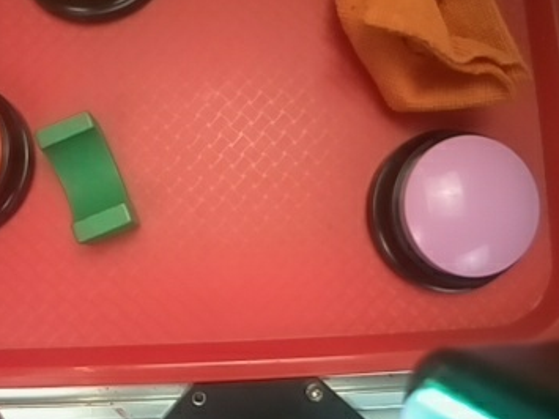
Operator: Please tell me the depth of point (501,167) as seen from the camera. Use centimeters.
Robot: approximately 26.8 centimeters
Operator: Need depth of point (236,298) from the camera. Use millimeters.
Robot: approximately 276 millimeters
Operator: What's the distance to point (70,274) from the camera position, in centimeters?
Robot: approximately 26.5 centimeters
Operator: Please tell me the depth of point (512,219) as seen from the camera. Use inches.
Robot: approximately 10.5 inches
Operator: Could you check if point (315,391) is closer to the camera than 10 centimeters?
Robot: no
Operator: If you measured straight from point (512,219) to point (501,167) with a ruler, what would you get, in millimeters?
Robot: approximately 26 millimeters
